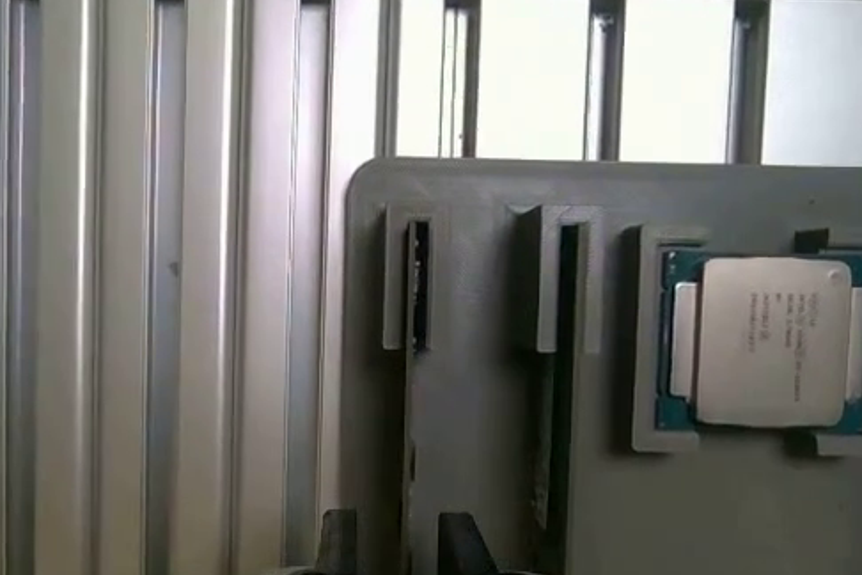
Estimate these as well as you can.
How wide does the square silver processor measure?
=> 1.7 in
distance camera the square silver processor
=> 6.8 in
